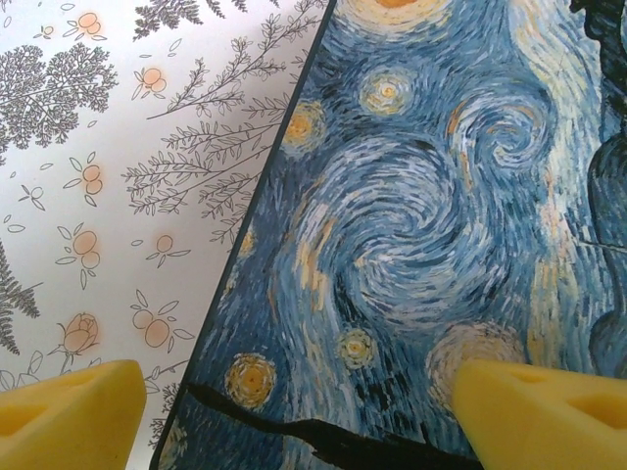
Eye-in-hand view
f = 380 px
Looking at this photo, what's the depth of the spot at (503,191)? Depth: 97 mm.
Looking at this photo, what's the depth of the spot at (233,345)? Depth: 100 mm.
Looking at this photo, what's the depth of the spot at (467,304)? Depth: 93 mm.
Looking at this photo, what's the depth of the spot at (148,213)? Depth: 190 mm.
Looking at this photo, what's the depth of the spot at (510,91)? Depth: 101 mm.
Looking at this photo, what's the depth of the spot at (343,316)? Depth: 100 mm.
